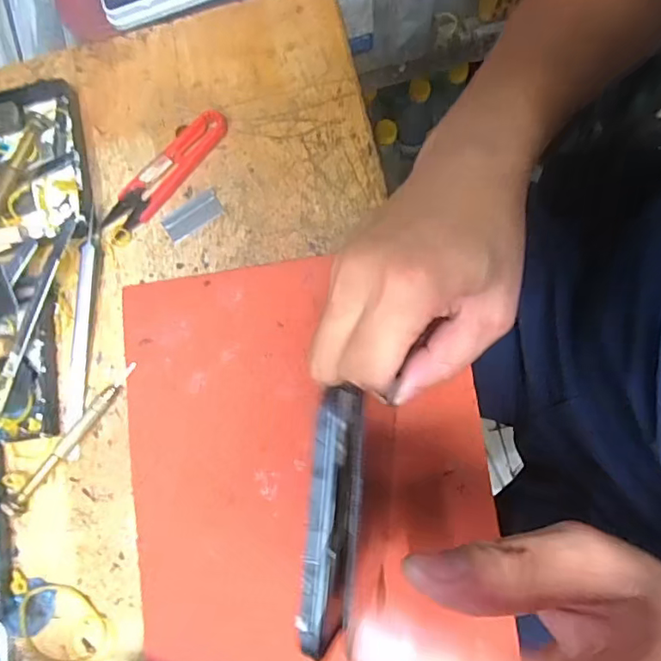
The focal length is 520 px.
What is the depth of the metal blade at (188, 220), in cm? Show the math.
Opposite edges: (166, 234), (219, 199)
Actual span across the view ≈ 4.0 cm
Apparent span = √((219 − 166)² + (234 − 199)²) = 64 px
Distance from the camera = focal length × actual span / apparent span = 520 × 4.0 / 64 = 32.5 cm
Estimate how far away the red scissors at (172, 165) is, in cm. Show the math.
Opposite edges: (219, 112), (104, 231)
Actual span across the view ≈ 10.4 cm
Apparent span = √((219 − 104)² + (231 − 112)²) = 165 px
Distance from the camera = focal length × actual span / apparent span = 520 × 10.4 / 165 = 32.8 cm
